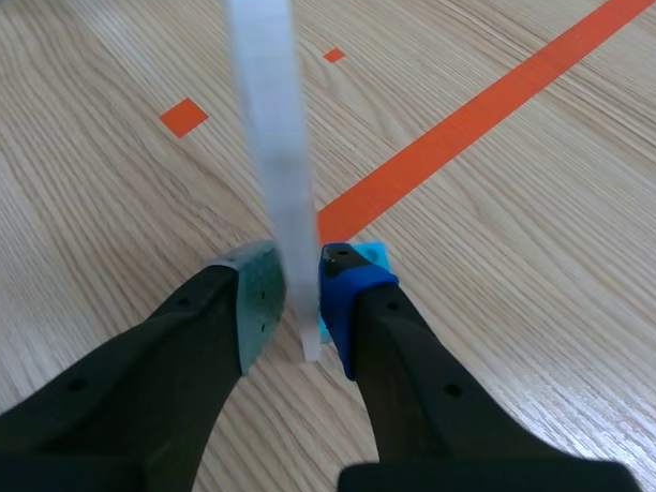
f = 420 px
From the lens, the spot at <640, 261> is about 17.5 cm away.
The spot at <103, 102> appears at a camera distance of 23.0 cm.
The actual distance between the spot at <78, 299> and the spot at <351, 157> is close to 13.8 cm.
